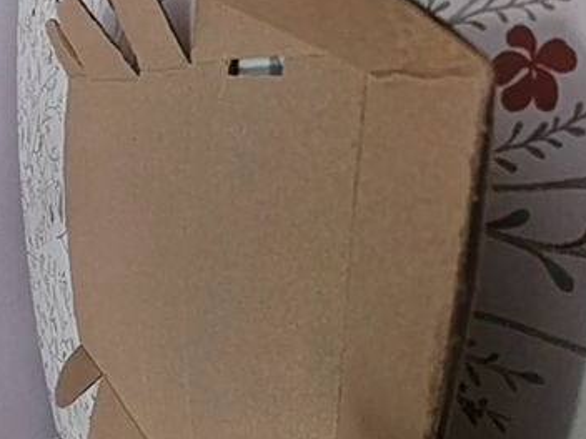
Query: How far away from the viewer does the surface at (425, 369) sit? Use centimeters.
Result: Roughly 9 centimeters from the viewpoint.
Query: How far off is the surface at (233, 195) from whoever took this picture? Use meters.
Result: The camera is 0.15 meters from the surface at (233, 195).
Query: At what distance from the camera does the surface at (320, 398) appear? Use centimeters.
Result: Close to 12 centimeters.
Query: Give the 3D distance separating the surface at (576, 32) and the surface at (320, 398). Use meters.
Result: Somewhere around 0.09 meters.
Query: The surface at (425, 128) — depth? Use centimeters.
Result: I'd say 8 centimeters.
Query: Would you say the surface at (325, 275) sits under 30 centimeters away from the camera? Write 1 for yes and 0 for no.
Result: 1
